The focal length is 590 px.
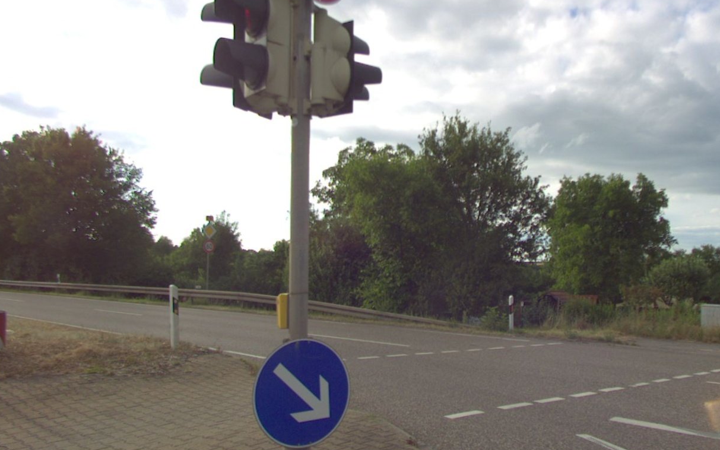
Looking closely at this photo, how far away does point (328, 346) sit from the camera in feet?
41.0

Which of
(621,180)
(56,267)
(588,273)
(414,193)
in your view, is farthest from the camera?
(621,180)

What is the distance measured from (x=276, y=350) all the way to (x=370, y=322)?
805 centimetres

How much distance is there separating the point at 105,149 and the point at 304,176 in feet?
158

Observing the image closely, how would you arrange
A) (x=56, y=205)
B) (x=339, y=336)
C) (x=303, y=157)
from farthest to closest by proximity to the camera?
(x=56, y=205)
(x=339, y=336)
(x=303, y=157)

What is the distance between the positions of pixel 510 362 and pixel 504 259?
10885 mm

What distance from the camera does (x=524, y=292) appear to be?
224 ft

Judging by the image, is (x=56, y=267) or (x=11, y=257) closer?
(x=56, y=267)

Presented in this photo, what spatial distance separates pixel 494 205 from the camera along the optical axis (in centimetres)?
1995

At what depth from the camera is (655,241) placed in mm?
50301

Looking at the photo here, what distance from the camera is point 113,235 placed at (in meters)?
44.0

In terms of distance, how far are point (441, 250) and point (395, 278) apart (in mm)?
2233

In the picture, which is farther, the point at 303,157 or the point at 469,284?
the point at 469,284

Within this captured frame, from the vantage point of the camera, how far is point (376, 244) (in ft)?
73.5

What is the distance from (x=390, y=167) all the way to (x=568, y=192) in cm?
3719

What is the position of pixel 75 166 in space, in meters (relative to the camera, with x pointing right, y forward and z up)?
(-20.40, 43.88, 4.05)

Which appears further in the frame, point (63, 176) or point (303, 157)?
point (63, 176)

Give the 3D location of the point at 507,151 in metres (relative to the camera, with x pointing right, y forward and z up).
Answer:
(5.26, 21.08, 2.54)

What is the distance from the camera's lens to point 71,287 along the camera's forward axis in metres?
43.3

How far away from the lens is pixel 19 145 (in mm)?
49268

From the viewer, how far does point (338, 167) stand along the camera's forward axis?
41729 millimetres

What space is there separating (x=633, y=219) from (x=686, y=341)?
39.9 meters

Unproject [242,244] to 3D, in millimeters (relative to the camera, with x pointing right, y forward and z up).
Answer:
(-10367, 53164, -1738)
